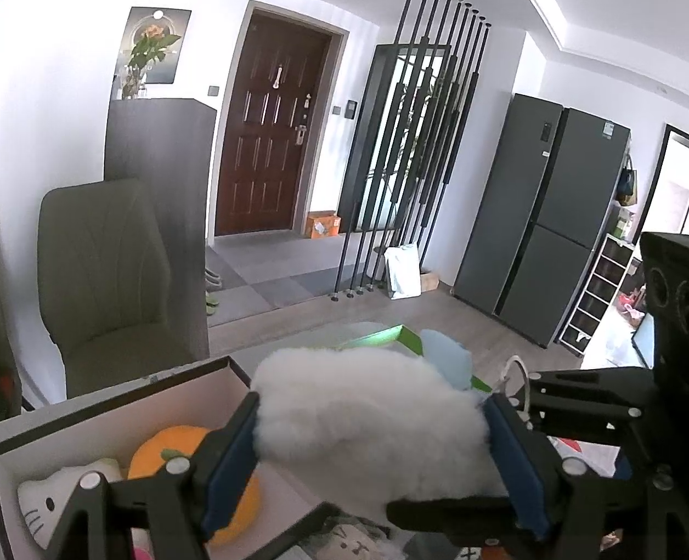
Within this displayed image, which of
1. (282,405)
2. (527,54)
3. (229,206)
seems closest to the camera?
(282,405)

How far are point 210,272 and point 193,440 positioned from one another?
2.13m

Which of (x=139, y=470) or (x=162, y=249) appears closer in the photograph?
(x=139, y=470)

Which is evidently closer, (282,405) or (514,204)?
(282,405)

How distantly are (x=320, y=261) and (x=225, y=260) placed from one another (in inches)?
30.65

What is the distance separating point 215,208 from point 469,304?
2.26m

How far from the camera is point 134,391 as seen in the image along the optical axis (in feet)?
0.92

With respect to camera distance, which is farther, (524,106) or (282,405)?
(524,106)

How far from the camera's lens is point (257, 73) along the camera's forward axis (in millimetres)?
2389

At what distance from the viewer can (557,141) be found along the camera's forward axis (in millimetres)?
1810

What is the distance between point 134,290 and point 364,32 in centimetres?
309.9

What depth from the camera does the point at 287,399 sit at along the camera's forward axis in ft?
0.33

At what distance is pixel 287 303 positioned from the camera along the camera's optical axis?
2123 millimetres

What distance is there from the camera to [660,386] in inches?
4.11

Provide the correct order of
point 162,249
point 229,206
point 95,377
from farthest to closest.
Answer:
point 229,206
point 162,249
point 95,377

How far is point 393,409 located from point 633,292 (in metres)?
5.15

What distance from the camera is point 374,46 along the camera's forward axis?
9.163 feet

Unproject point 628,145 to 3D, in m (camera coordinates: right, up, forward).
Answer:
(1.804, 0.950, 1.478)

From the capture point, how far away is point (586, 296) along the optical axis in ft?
6.70

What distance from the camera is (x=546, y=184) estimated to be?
1.94 m

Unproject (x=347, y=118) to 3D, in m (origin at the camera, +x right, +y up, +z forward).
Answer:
(-0.001, 1.599, 3.056)

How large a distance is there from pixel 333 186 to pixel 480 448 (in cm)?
342.3

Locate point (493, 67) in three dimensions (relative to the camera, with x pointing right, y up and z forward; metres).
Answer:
(1.079, 1.671, 2.020)
